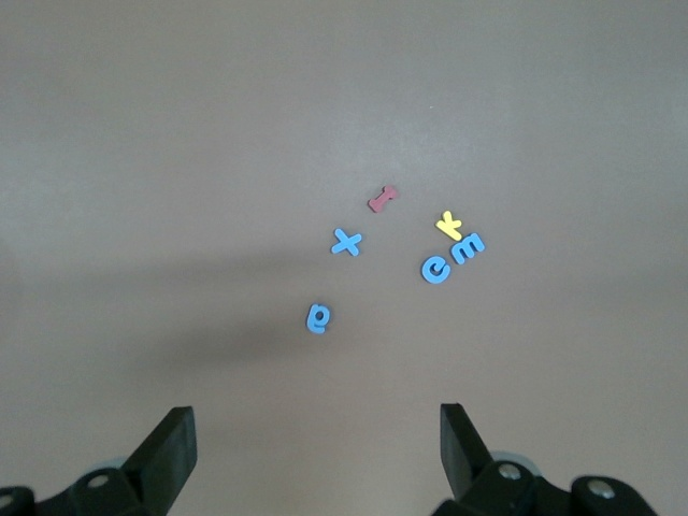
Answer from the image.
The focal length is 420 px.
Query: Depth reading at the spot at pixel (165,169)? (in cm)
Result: 46.5
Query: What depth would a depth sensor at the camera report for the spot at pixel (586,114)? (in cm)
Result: 47.6
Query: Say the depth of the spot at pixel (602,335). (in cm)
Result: 51.8
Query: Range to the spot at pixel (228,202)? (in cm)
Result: 47.4
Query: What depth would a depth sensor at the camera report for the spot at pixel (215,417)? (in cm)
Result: 51.2
